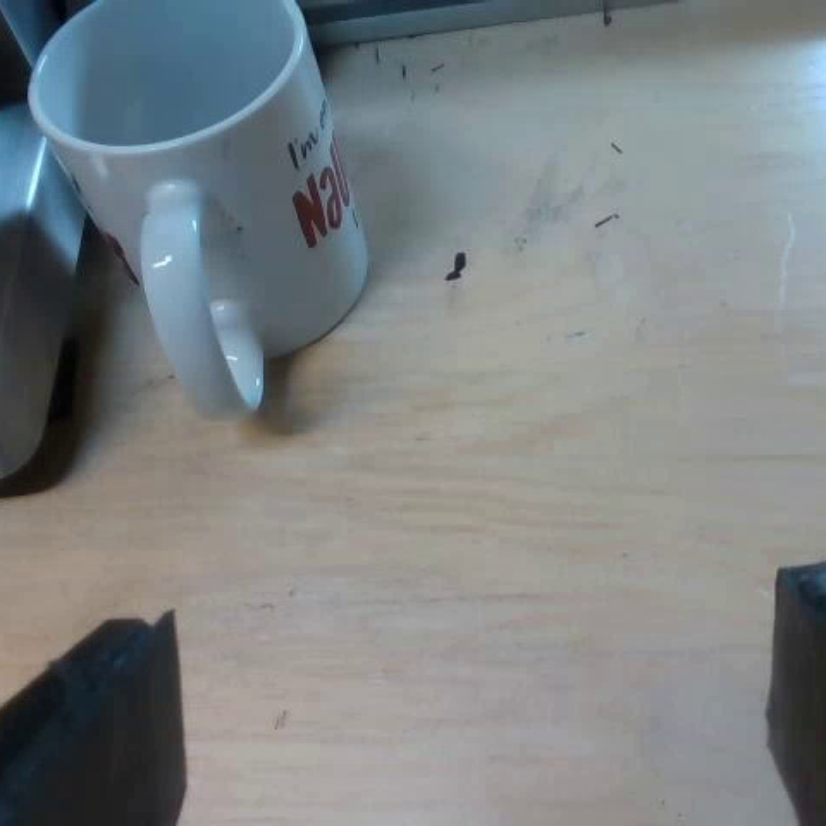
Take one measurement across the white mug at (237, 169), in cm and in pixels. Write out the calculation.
Physical span ≈ 7.4 cm
Opposite edges: (112, 239), (331, 118)
Apparent span = √((331 - 112)² + (239 - 118)²) = 250 px
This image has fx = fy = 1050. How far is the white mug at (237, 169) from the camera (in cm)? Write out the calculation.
Depth = focal length × physical span / apparent span = 1050 × 7.4 / 250 = 31.1 cm
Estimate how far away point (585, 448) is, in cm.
32.2
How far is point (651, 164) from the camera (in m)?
0.39
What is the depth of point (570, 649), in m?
0.29
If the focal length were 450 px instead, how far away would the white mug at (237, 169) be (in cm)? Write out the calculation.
Depth = focal length × physical span / apparent span = 450 × 7.4 / 250 = 13.3 cm
